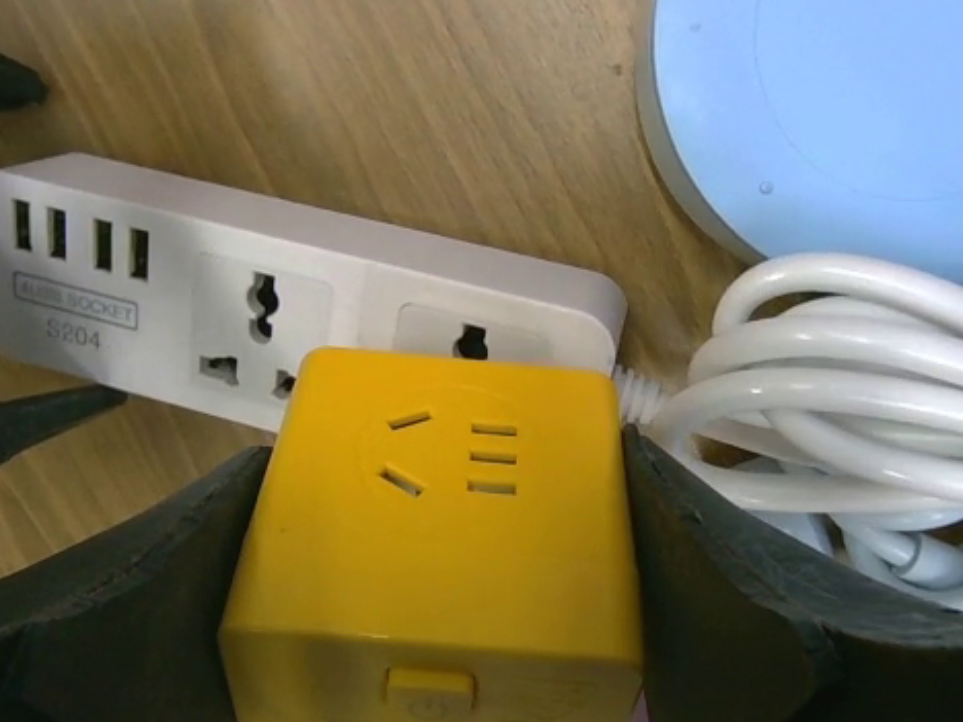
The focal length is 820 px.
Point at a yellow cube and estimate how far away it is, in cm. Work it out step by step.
Location: (433, 628)
Edges: (240, 571), (636, 604)
Size in pixels = √((636 - 240)² + (604 - 571)²) = 397 px
Physical size ≈ 5.6 cm
Distance from the camera = focal length · physical size / size in pixels = 820 · 5.6 / 397 = 11.6 cm
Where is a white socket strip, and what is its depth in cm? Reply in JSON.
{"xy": [186, 293], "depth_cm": 19.1}
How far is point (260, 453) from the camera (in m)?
0.141
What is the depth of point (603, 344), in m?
0.183
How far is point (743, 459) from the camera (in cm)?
20.5
